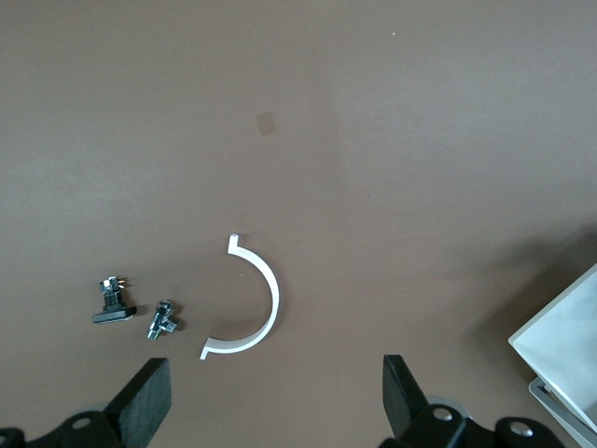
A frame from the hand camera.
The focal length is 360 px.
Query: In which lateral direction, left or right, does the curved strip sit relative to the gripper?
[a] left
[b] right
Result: a
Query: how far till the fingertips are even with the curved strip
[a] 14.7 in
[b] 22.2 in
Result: a
